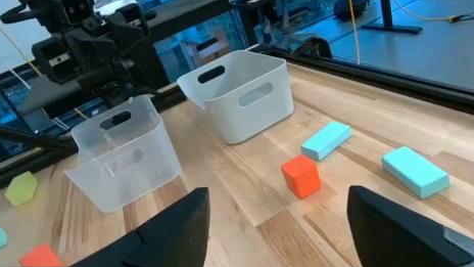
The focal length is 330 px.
Going 30 cm along the direction the fingers point: short of the red cube seen at (300, 175) still?

no

Horizontally speaking, is the red cube seen at (300, 175) right of the tool tip?

yes

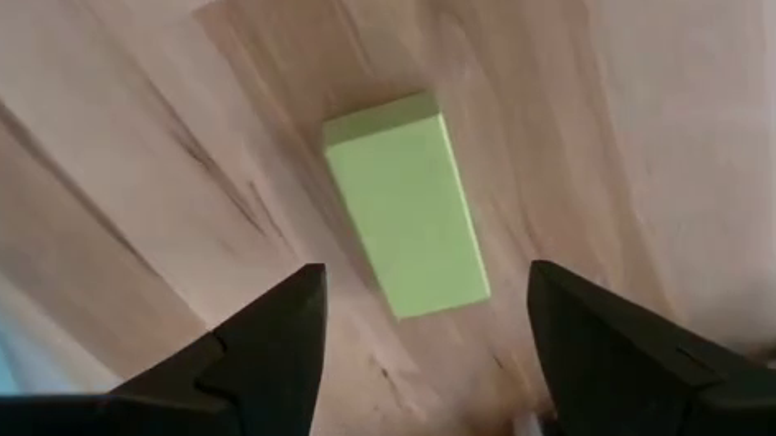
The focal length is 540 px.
Going 1 cm along the direction the fingers point: short of the lime green bar seen at (406, 204) still?

yes

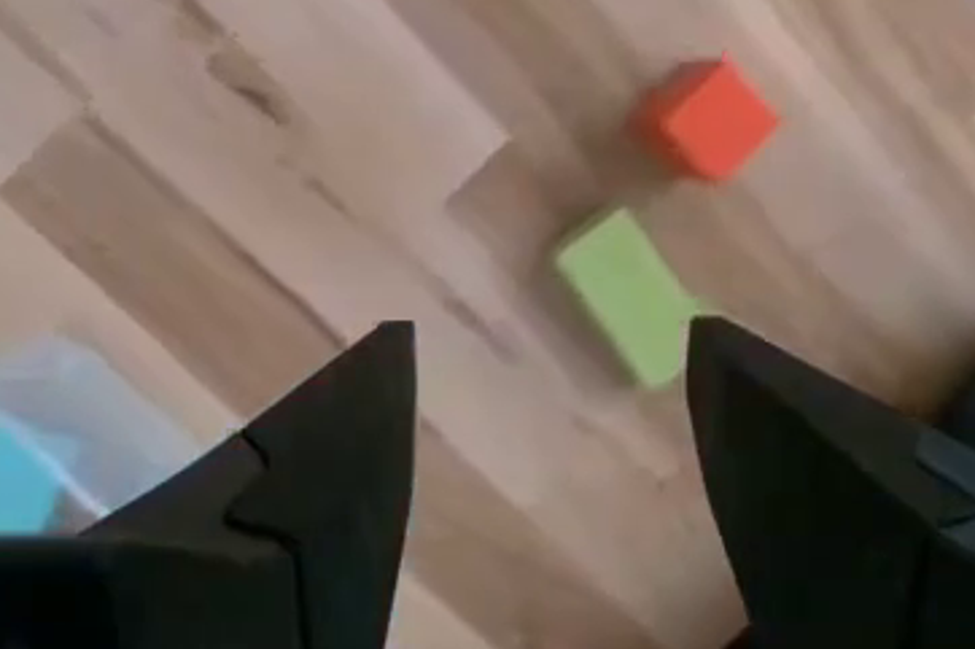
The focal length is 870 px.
Going 10 cm along the direction the fingers point: short of the red cube seen at (707, 119) still?

yes

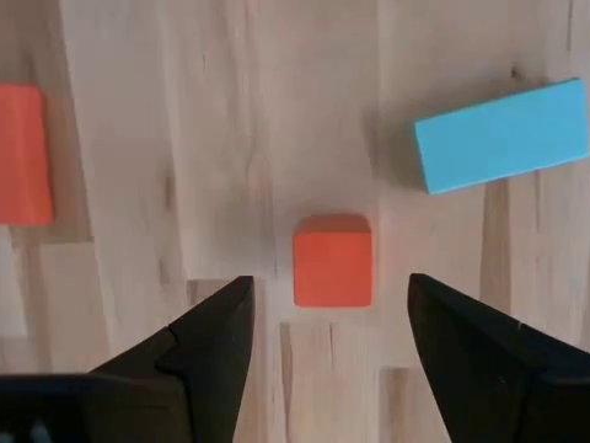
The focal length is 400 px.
Going 5.1 cm along the direction the fingers point: short of the red bar seen at (4, 150) still?

yes

